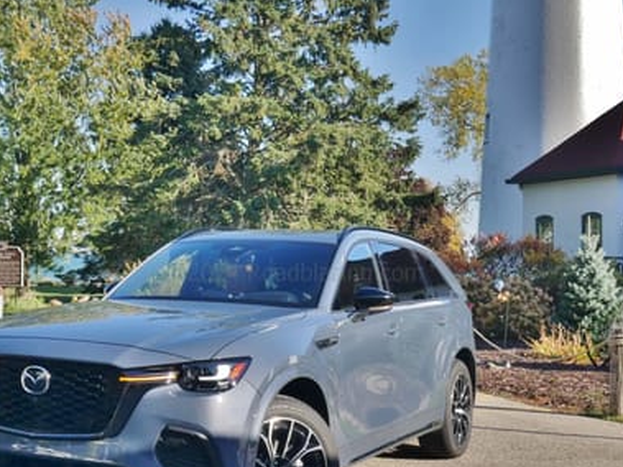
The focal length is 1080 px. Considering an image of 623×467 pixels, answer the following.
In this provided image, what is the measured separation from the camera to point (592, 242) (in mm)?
20013

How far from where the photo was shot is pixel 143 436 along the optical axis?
5.32 m

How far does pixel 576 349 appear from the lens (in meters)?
17.4

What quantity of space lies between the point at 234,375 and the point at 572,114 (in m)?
29.5

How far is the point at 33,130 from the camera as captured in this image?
33444 mm

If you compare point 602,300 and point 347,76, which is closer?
point 602,300

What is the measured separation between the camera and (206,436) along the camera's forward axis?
5.41 meters

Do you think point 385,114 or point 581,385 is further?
point 385,114

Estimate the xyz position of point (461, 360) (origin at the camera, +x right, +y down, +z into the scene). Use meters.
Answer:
(1.22, 1.04, 8.94)

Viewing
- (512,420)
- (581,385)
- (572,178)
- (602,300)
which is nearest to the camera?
(512,420)

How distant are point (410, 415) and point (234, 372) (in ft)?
7.82

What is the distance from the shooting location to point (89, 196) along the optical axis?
1375 inches

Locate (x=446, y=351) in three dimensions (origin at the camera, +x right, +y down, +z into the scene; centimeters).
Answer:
(104, 90, 842)

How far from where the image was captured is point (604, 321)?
19.2 m

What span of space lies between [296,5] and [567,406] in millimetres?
24365

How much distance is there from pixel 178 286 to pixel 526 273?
1691 cm

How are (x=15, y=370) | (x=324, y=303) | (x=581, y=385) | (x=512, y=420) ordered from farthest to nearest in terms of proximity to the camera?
1. (x=581, y=385)
2. (x=512, y=420)
3. (x=324, y=303)
4. (x=15, y=370)

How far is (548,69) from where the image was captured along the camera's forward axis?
3351cm

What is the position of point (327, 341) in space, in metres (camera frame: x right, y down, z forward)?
(0.10, 0.64, 6.45)

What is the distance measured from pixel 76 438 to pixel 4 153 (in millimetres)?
29670

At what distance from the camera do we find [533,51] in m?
33.6

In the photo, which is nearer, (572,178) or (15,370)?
(15,370)

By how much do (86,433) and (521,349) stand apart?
51.0 feet
